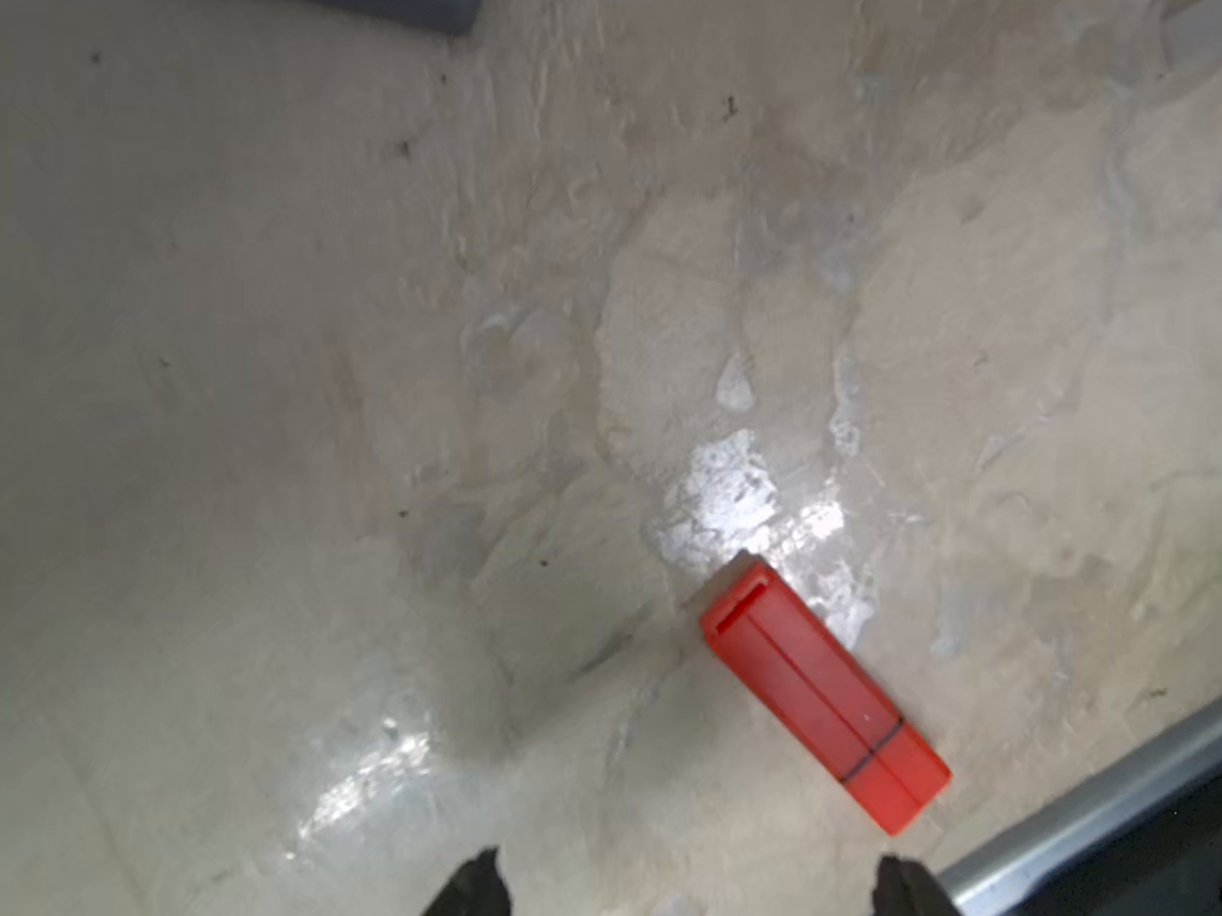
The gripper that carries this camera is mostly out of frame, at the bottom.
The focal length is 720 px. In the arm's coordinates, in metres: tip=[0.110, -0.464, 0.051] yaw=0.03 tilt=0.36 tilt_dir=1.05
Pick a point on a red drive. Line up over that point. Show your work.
Red drive: at (763, 630)
Going straight down, the gripper lands at: (663, 753)
Error right in the picture ≈ 0.017 m
Error up in the picture ≈ 0.023 m
Picture right, in the arm's axes = (cos(yaw), sin(yaw)) = (cos(0.03), sin(0.03)) = (1.000, 0.030)
Picture up, in the arm's axes = (-sin(yaw), cos(yaw)) = (-0.030, 1.000)
Move = error right * picture right + error up * picture up = 0.017 * (1.000, 0.030) + 0.023 * (-0.030, 1.000) = (0.016, 0.024) m
Target = tip + move = (0.110, -0.464) + (0.016, 0.024) = (0.126, -0.440) m
Distance to move = sqrt(0.016^2 + 0.024^2) = 0.029 m
Already lined up (within 0.02 m)? 0.029 >= 0.02, so no
